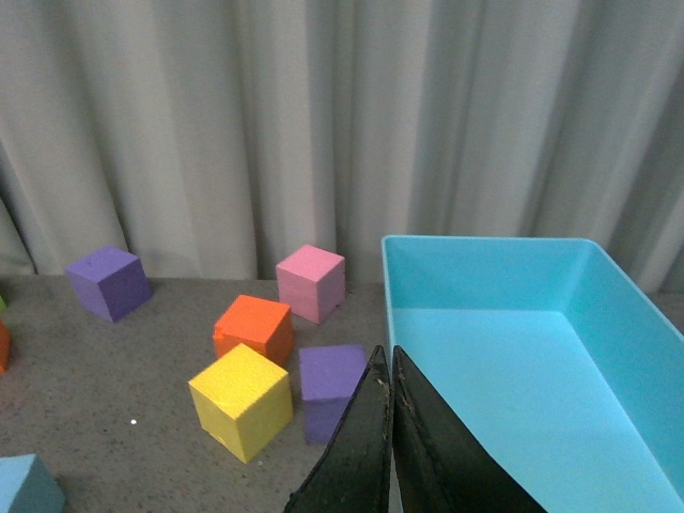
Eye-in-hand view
is the point at 61,388 further away than 0.2 m from cam
Reply YES or NO.
Answer: YES
Tell me how far into the scene the point at 589,153 sits, measured from the camera. Reply in plain English.
Answer: Roughly 0.523 m from the viewpoint.
Distance from the point at 626,330 to the point at 579,61? Reply in plain English.
Answer: It comes to 0.301 m.
Need the farther of the point at 146,346 and the point at 144,486 from the camera. Reply in plain English.
Answer: I think the point at 146,346.
Kindly provide the distance between the point at 144,486 and the point at 589,153. Reply in plain English.
Answer: Close to 0.592 m.
Give the depth of the point at 579,61 relative to the camera. Reply in plain English.
Answer: The depth is 0.476 m.
How much distance lies between the point at 342,198 and the point at 146,346, point to point? Reply in plain English.
Answer: roughly 0.299 m
